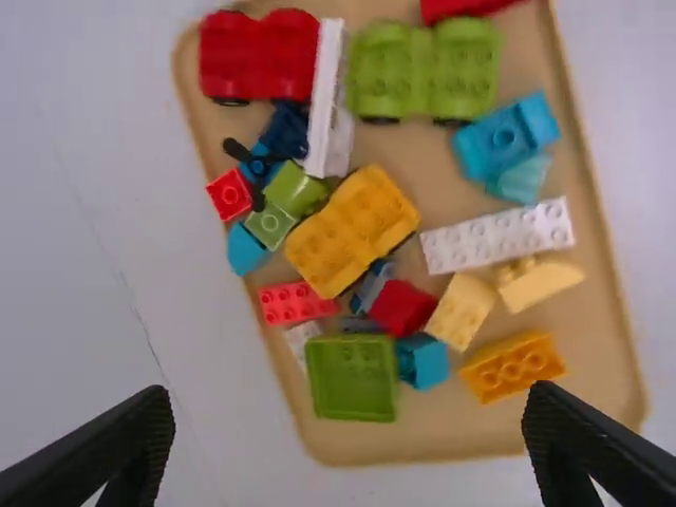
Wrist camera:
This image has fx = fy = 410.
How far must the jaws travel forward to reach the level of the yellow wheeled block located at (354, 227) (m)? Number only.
0.205

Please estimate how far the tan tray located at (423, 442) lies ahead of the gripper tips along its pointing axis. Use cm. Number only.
16.8

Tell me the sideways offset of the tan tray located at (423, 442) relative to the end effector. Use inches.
2.5 to the right

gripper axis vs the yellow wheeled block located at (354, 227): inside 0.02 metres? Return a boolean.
False

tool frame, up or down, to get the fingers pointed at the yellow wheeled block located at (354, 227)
down

